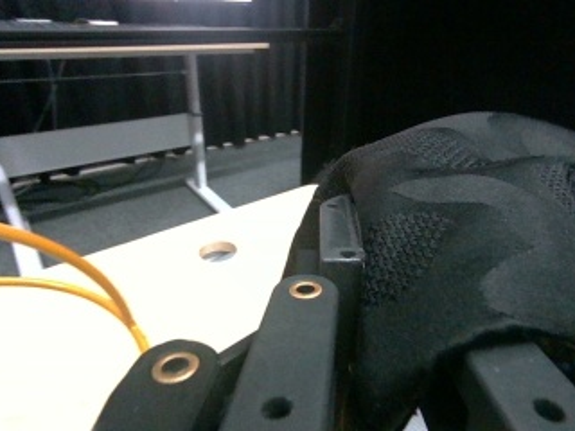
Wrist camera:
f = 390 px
Is pixel column 313, row 316 farther from the camera than pixel column 133, row 36? (Y/N) Answer: N
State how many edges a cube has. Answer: A cube has 12 edges.
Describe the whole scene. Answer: Black gripper parts with brass-coloured rings reach over a white tabletop, next to dark patterned fabric on the right. A yellow-orange cable curves in from the left, and the tabletop has a round hole in it. Behind it are another table with pale metal legs, a grey floor and dark curtains.
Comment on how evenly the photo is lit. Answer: The lighting is uneven, with the white tabletop very bright and the background quite dark.
depth from camera for pixel column 150, row 193
No need to be exact. Answer: 1.96 m
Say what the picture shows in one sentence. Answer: The picture shows a black gripper beside a dark, patterned piece of fabric at a white table in a room with dark curtains.
camera distance: pixel column 424, row 361 less than pixel column 47, row 214? (Y/N) Answer: Y
Guess how far the fabric at column 500, row 236 is from the lens. No need to be exact. Answer: 0.07 m
